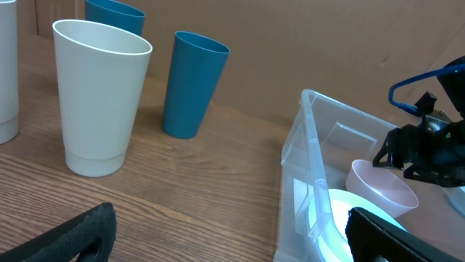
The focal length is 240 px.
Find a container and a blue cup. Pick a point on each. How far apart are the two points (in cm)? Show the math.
Container: pixel (336, 135), depth ≈ 49.1 cm
Blue cup: pixel (200, 54), depth ≈ 33.7 cm
Difference in the image plane ≈ 28.7 cm
Depth difference = 49.1 − 33.7 = 15.4 cm
Distance = √(difference in the image plane² + depth difference²) = √(28.7² + 15.4²) = 32.6 cm
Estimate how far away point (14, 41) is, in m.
0.249
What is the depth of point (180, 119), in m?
0.398
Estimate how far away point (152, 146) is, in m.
0.377
